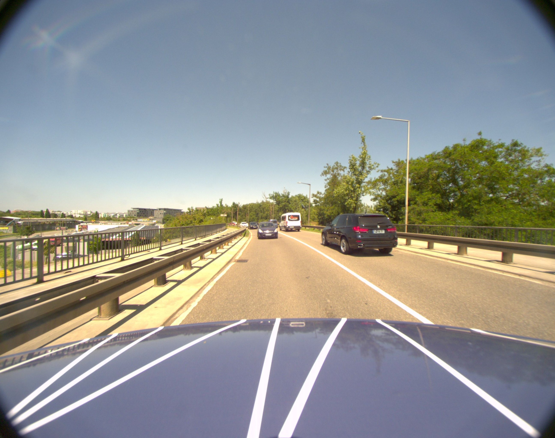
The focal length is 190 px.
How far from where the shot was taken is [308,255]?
9003 millimetres

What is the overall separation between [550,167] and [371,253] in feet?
56.4

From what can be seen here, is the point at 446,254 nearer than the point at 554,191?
Yes

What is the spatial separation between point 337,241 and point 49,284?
9.09m

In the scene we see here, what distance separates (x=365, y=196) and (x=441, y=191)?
626 centimetres

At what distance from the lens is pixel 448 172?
14.8 m

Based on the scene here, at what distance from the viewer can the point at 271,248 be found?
1118 cm

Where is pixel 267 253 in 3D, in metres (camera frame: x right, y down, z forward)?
(-0.56, 1.59, 9.61)

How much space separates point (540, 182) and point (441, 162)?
5927 millimetres

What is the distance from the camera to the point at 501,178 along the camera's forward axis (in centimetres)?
1253

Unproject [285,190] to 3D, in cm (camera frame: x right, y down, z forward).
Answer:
(156, -686, 4327)

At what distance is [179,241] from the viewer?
11.1 meters

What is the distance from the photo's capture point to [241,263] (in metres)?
7.59

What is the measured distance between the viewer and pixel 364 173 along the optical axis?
22.8 metres

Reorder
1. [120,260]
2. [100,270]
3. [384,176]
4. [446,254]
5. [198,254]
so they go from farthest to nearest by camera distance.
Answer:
[384,176] → [446,254] → [120,260] → [100,270] → [198,254]

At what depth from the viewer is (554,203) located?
12155mm

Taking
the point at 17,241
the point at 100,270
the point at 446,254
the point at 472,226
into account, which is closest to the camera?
the point at 100,270

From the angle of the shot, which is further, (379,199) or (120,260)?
(379,199)

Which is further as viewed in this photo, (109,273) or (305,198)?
(305,198)

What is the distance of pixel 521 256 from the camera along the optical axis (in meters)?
5.13

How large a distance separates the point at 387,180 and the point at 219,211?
5820cm

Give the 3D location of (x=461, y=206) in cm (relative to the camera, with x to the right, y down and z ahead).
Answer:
(1287, -103, 1367)

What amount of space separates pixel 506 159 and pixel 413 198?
6.60 metres
